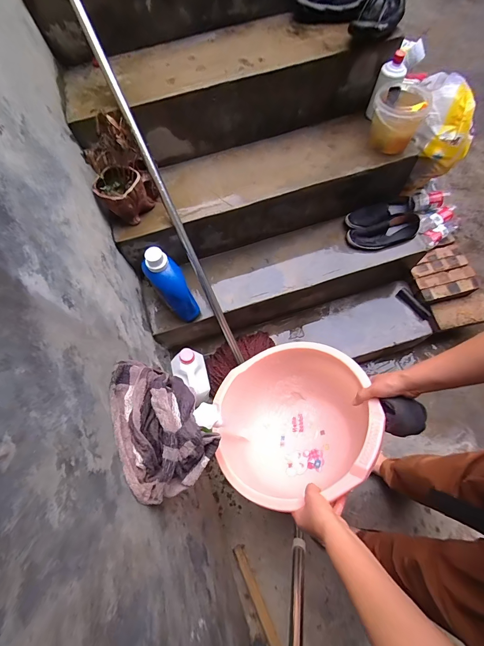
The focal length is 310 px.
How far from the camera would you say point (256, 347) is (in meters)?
1.13

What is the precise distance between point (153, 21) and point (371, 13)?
0.67 metres

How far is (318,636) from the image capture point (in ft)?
3.17

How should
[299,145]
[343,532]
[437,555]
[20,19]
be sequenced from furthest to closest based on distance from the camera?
[299,145] → [20,19] → [437,555] → [343,532]

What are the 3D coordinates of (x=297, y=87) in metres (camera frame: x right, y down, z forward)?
(0.172, -0.724, 0.944)

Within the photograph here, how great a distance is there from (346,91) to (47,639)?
1396 mm

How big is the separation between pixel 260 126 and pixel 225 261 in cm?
45.6

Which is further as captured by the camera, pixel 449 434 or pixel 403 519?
pixel 449 434

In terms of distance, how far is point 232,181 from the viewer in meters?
1.03

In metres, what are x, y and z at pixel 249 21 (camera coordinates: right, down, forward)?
(0.024, -0.930, 0.948)

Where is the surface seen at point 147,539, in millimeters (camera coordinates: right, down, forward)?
(-161, 370, 523)

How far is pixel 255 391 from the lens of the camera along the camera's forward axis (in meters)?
0.78

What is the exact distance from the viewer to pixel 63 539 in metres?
0.34

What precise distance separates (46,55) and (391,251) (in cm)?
119.6

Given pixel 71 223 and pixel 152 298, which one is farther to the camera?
pixel 152 298

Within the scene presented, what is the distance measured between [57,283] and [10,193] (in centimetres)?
14.4

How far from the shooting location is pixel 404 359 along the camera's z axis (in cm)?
133.4

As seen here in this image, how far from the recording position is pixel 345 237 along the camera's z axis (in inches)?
44.38

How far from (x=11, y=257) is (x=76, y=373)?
0.615 ft

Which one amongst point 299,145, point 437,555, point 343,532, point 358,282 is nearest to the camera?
point 343,532

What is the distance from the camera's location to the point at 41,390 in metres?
0.38

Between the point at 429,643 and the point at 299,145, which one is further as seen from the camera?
the point at 299,145

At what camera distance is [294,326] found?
1.28 meters
